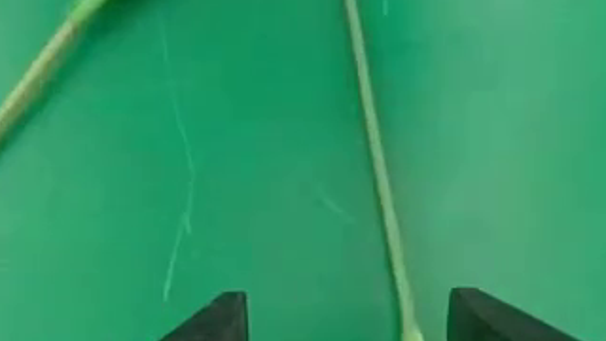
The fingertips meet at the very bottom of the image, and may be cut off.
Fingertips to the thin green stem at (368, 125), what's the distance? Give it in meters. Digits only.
0.126
